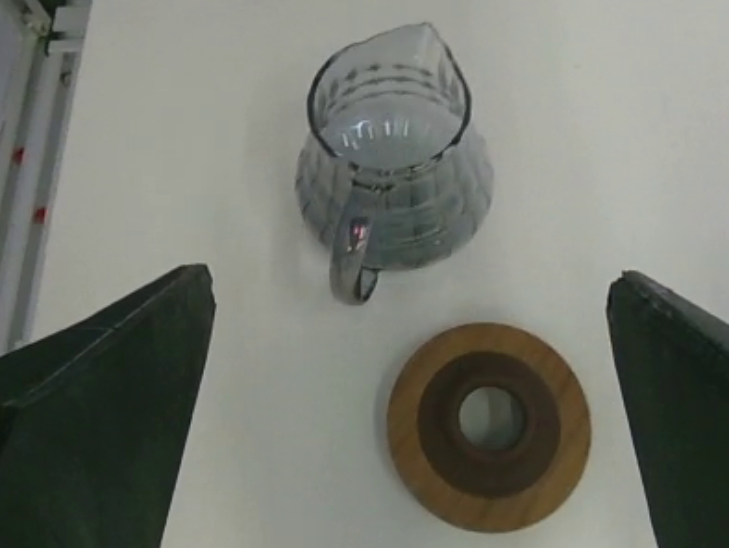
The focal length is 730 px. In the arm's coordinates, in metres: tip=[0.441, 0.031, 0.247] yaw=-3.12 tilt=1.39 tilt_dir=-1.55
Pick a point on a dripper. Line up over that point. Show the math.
Dripper: at (424, 430)
Spot straight below the gripper: (423, 464)
Error right in the picture ~ 0.001 m
Error up in the picture ~ 0.015 m
Picture right, in the arm's axes = (cos(yaw), sin(yaw)) = (cos(-3.12), sin(-3.12)) = (-1.000, -0.022)
Picture up, in the arm's axes = (-sin(yaw), cos(yaw)) = (0.022, -1.000)
Move = error right * picture right + error up * picture up = 0.001 * (-1.000, -0.022) + 0.015 * (0.022, -1.000) = (-0.001, -0.015) m
Target = tip + move = (0.441, 0.031) + (-0.001, -0.015) = (0.440, 0.016) m
Distance to move = sqrt((-0.001)**2 + (-0.015)**2) = 0.015 m
Lined up to begin with (within 0.02 m)? 0.015 < 0.02, so yes
